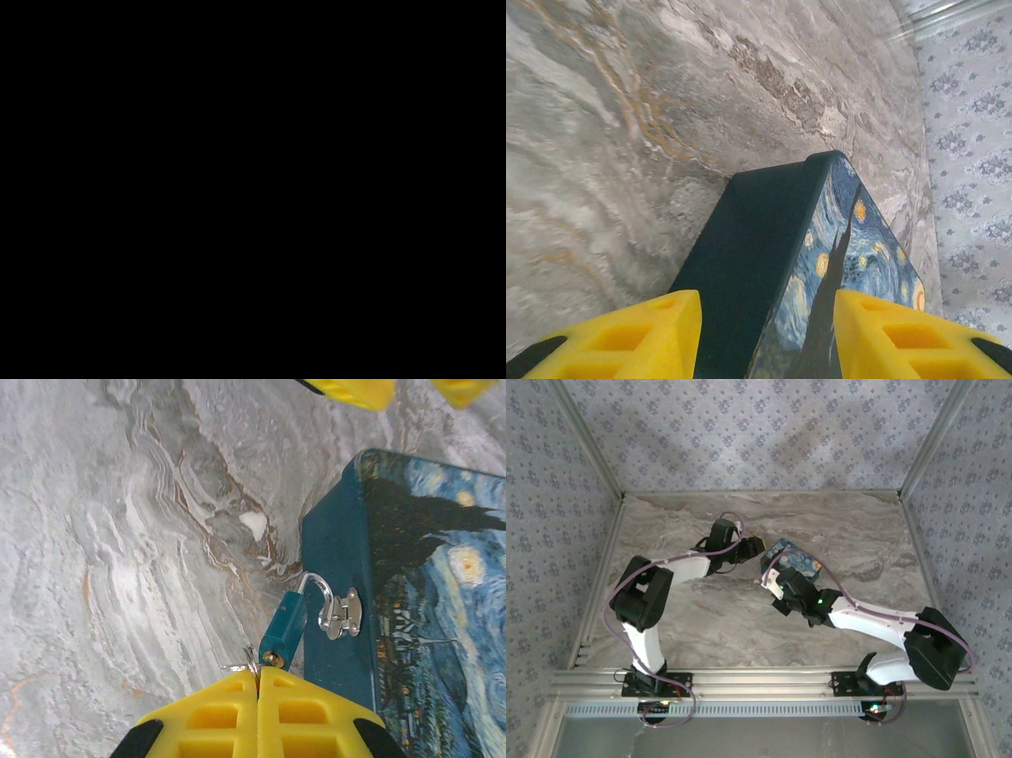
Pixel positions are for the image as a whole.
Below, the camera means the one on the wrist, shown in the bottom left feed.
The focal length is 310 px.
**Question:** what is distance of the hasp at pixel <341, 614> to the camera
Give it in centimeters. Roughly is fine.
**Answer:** About 15 cm.

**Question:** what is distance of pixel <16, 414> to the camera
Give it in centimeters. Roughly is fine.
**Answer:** About 19 cm.

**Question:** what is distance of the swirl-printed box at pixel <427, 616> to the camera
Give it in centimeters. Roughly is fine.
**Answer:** About 14 cm.

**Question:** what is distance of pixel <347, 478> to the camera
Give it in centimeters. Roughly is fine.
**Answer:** About 16 cm.

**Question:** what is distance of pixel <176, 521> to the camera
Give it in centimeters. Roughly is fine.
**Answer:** About 20 cm.

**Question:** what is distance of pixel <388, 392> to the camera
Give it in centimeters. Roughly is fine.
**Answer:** About 17 cm.

